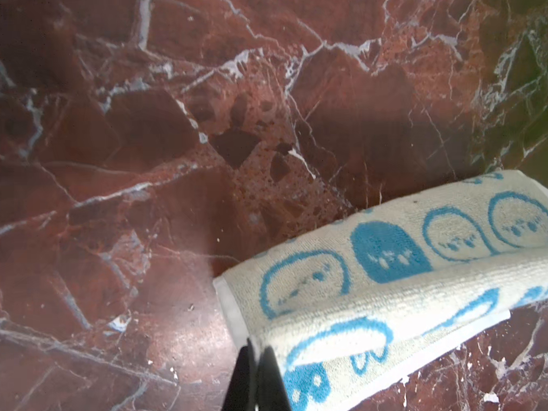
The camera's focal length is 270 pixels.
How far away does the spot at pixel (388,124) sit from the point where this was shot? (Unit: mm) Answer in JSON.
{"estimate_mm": 212}
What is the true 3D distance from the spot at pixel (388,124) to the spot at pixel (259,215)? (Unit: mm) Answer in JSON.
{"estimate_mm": 118}
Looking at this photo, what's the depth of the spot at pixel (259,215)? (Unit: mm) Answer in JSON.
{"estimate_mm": 187}
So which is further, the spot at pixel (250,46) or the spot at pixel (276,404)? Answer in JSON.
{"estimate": "spot at pixel (250,46)"}
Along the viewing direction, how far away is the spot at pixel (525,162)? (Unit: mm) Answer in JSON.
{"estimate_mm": 271}
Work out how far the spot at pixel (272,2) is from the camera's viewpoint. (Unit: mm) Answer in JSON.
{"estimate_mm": 169}
